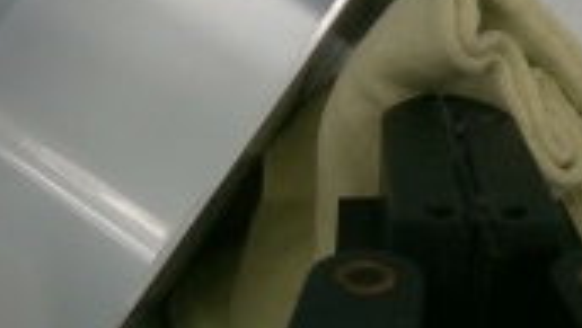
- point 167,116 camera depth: 0.155 m
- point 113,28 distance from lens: 0.155 m
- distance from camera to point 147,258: 0.155 m
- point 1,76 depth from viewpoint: 0.157 m
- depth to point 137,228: 0.156 m
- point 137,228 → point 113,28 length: 0.041 m
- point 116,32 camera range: 0.155 m
